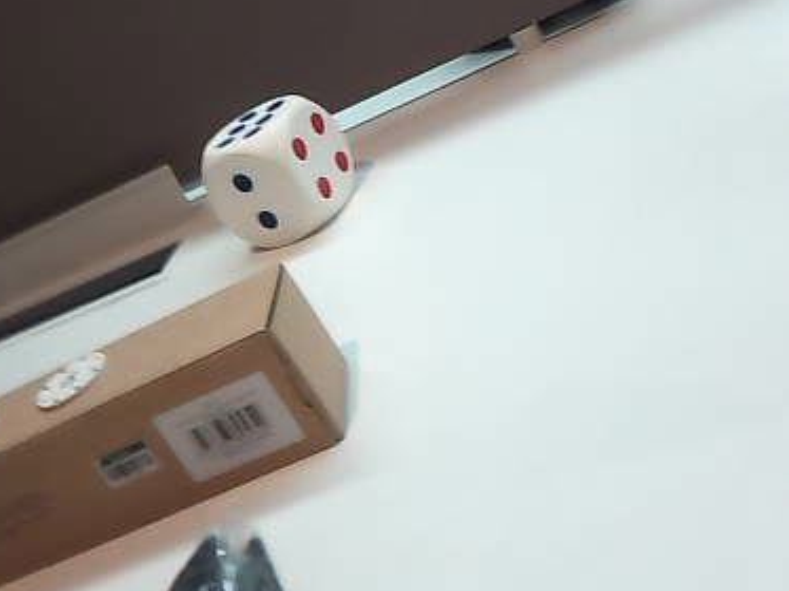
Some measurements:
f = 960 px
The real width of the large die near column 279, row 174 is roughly 10.8 centimeters.
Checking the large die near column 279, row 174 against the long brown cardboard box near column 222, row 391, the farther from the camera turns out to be the large die.
